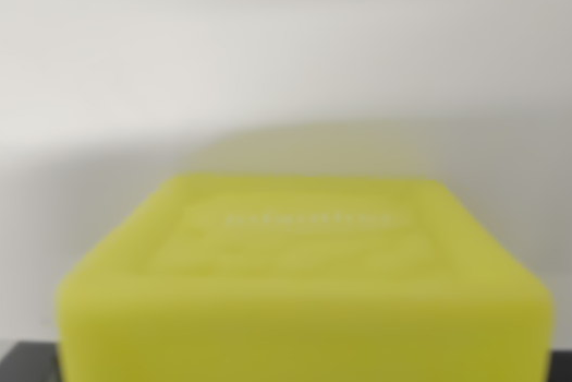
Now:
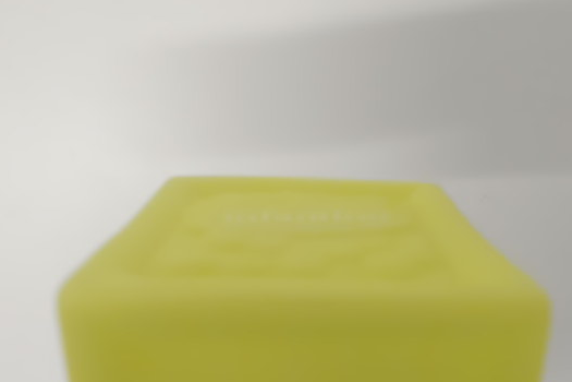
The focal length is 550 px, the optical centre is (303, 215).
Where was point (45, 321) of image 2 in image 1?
out of view
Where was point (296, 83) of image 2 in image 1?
[286, 117]
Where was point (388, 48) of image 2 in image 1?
[483, 43]
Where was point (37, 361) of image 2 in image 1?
out of view
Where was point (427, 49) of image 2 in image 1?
[568, 45]
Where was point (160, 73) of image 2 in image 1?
out of view
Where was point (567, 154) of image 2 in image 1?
out of view
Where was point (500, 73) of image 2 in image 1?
out of view
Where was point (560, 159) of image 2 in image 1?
out of view
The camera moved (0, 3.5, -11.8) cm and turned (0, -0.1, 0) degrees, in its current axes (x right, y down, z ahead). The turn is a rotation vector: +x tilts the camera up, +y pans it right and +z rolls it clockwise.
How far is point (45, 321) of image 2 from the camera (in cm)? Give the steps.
In image 1: out of view, so can't triangulate
Estimated depth: about 25.8 cm
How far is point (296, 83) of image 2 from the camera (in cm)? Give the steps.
In image 1: (286, 117)
Lens distortion: small
Without the rotation = (286, 117) rotated by (0, 0.1, 0) degrees = (287, 117)
Disparity in y = 117 - 83 = 34 px
Pixels from centre = 117 - 215 = -98 px
Depth = (focal length * move down - pixels from centre * move ahead) / disparity = (550 * 3.5 - (-98) * (-11.8)) / 34 = (1925 - 1156.4) / 34 = 768.6 / 34 = 22.6 cm
